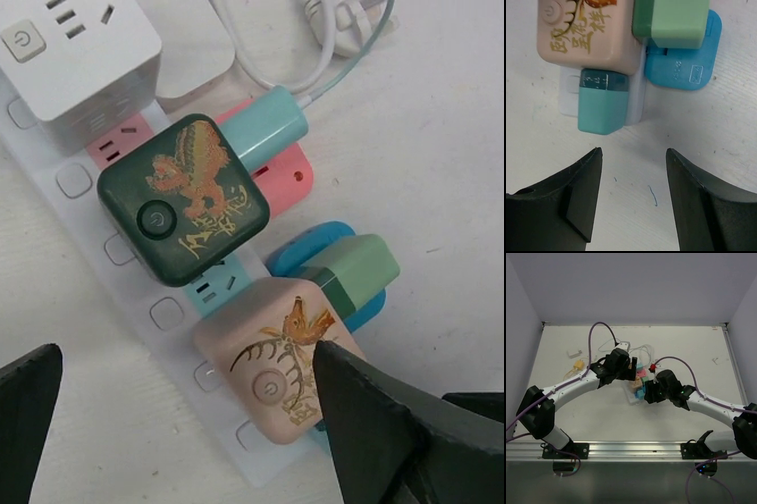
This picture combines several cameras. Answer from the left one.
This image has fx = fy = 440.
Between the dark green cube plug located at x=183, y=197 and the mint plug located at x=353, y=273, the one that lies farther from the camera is the mint plug.
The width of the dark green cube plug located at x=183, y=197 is 56mm.
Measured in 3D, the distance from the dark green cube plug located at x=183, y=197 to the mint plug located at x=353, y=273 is 92mm.
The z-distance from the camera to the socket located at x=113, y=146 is 242mm.
